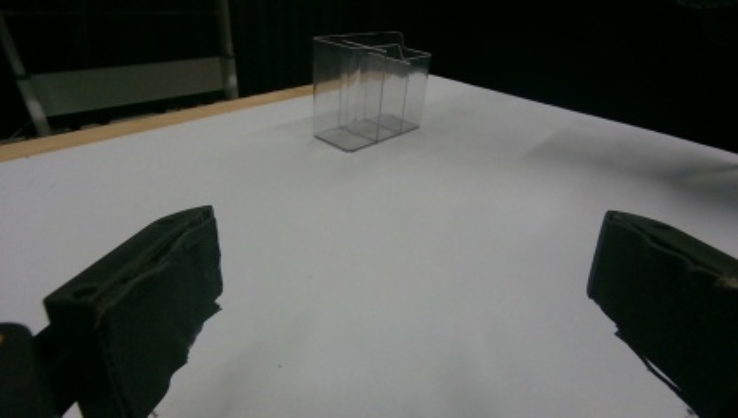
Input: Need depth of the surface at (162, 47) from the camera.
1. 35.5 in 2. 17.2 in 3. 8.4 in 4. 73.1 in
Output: 4
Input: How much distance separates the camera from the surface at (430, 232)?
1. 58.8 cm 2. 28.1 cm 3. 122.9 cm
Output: 2
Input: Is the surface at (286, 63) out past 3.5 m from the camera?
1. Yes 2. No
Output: 2
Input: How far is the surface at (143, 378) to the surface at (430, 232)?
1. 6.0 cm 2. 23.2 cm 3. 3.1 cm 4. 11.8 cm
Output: 2
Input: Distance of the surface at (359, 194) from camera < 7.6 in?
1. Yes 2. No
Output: 2
